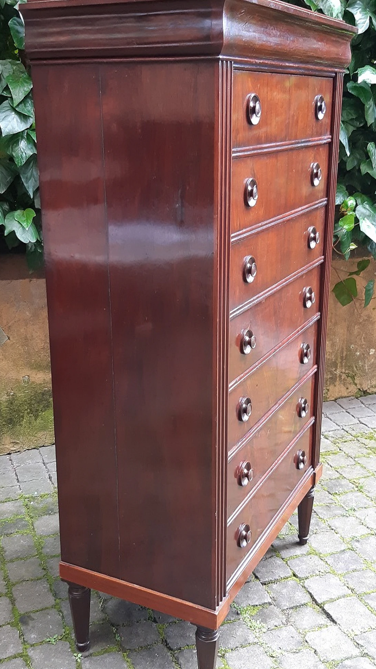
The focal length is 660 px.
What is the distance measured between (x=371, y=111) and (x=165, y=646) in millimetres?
2967

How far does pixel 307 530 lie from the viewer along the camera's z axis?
2904 millimetres

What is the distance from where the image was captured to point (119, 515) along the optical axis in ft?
6.92

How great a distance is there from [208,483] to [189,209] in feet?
2.57

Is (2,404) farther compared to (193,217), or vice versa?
(2,404)

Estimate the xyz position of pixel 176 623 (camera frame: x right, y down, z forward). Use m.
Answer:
(-0.04, 1.08, 2.47)

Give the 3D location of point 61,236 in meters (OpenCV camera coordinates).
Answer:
(-0.37, -0.29, 1.93)

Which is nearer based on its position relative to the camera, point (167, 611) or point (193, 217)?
point (193, 217)

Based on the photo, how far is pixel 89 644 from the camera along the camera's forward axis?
235 centimetres

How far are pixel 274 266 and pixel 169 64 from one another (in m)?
0.75

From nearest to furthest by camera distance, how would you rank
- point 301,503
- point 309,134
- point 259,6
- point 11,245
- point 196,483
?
point 259,6 < point 196,483 < point 309,134 < point 301,503 < point 11,245

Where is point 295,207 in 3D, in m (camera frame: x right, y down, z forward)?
(0.37, -0.43, 2.27)

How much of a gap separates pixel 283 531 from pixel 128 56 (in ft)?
7.13

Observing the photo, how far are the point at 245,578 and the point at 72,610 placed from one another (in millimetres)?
608

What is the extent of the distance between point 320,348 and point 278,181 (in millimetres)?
940

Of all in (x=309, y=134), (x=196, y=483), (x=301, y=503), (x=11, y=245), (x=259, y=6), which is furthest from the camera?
(x=11, y=245)

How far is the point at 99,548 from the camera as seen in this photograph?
218 cm

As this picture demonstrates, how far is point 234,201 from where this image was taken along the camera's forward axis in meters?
1.77

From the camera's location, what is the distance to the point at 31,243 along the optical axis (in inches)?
131

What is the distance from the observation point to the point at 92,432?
2.08 meters

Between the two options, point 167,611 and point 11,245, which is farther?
point 11,245

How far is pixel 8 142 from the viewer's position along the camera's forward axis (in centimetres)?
303

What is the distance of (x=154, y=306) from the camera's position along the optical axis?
186 cm
